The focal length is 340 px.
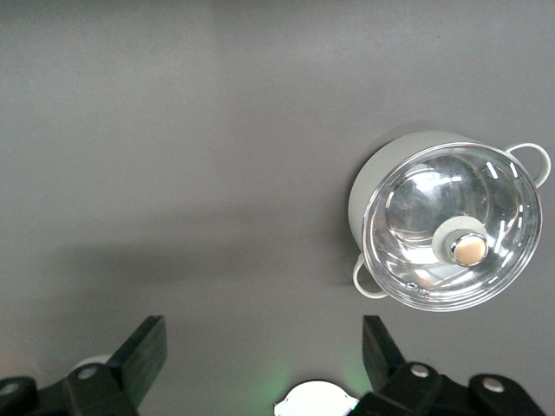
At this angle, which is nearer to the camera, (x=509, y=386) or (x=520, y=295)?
(x=509, y=386)

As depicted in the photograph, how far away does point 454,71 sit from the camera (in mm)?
512

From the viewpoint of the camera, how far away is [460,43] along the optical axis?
1.641 feet

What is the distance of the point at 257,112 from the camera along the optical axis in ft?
1.778

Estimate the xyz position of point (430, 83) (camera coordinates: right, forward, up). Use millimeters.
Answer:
(235, 519, 196)

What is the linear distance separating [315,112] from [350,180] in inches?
5.08

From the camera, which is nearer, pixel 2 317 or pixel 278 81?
pixel 278 81

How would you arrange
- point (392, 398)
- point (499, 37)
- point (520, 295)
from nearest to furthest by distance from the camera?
1. point (392, 398)
2. point (499, 37)
3. point (520, 295)

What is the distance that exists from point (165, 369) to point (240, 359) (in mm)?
167

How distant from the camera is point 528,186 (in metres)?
0.445

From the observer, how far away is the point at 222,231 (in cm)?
60.8

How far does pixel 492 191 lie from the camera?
49.5 centimetres

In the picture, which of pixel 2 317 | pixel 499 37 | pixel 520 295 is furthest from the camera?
pixel 2 317

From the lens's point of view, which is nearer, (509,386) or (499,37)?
(509,386)

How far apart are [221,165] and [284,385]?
0.485m

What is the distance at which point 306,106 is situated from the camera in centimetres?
53.6

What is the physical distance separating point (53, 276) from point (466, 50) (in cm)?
82.7

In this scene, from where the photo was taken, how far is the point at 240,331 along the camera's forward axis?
0.674m

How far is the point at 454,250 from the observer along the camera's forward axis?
15.93 inches

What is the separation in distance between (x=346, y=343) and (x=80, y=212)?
0.568m

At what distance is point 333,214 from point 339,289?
150mm

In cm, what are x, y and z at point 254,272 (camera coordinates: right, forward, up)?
(-4.8, 63.1, -11.9)

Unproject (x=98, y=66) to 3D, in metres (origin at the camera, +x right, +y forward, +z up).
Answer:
(-0.288, 0.528, 0.228)
